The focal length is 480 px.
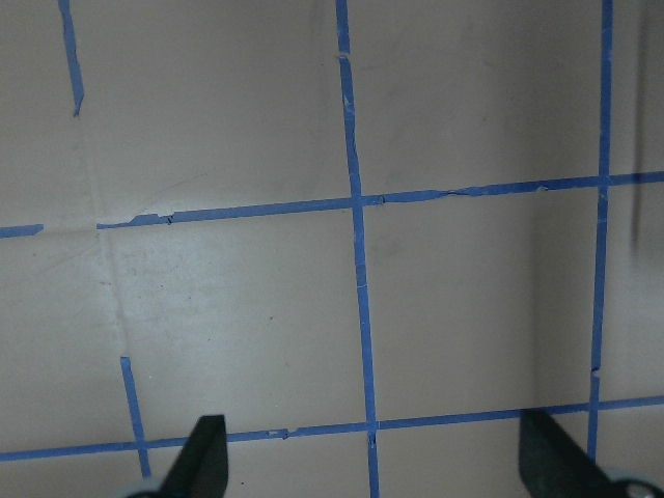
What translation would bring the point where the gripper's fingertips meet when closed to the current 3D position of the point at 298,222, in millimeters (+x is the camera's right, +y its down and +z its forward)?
(-47, -83, 307)

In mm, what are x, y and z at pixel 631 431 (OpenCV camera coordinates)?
(324, 198, 522)

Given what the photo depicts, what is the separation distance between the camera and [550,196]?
46.7 centimetres

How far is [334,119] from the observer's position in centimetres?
44.8

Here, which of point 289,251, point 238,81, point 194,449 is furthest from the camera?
point 289,251

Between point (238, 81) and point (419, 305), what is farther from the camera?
point (419, 305)

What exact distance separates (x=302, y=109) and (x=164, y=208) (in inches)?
6.35

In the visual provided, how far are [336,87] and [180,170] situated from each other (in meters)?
0.165

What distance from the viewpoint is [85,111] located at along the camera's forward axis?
0.442 metres

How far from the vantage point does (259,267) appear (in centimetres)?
47.6

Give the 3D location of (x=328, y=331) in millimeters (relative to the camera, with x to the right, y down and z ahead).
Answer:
(-6, 84, 492)

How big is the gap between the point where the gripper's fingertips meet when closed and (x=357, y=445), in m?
0.392

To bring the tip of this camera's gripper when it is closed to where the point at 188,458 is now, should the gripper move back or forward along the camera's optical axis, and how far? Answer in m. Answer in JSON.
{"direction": "back", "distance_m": 0.041}

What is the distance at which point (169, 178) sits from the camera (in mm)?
456

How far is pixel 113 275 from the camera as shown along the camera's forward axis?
0.475 metres

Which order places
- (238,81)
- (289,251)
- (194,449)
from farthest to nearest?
(289,251) > (238,81) > (194,449)

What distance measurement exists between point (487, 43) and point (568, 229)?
7.66 inches

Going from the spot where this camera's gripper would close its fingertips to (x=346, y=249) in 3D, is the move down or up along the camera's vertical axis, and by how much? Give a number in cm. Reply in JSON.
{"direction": "up", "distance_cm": 5.7}

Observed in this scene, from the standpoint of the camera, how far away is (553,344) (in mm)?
500

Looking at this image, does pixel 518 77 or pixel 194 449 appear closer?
pixel 194 449

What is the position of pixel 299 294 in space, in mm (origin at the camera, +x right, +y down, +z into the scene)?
(-35, 45, 483)

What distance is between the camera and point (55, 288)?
477mm

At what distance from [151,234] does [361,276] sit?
208 mm

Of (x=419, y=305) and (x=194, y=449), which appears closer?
(x=194, y=449)

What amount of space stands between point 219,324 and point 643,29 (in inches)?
19.17

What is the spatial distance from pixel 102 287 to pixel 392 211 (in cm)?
29.6

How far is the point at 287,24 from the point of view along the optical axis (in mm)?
429
